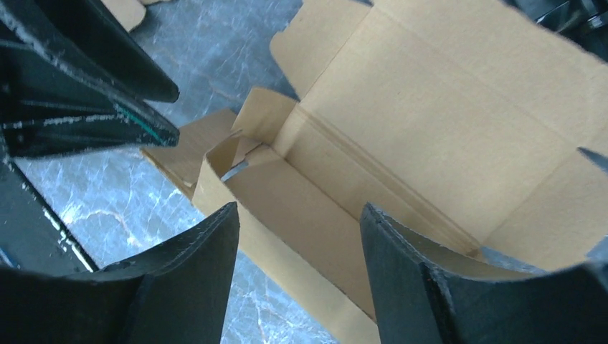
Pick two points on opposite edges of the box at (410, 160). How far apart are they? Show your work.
Real span ≈ 24.2 cm
Edge pixels: (279, 284), (548, 32)
Span in the image = √((548 − 279)² + (284 − 32)²) = 369 px
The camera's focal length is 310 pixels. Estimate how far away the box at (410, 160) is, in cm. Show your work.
Depth = focal length × real span / span in the image = 310 × 24.2 / 369 = 20.3 cm
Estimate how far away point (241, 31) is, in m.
0.28
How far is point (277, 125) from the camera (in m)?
0.26
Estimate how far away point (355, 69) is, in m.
0.24
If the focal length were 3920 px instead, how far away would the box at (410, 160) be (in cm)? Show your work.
Depth = focal length × real span / span in the image = 3920 × 24.2 / 369 = 257.1 cm
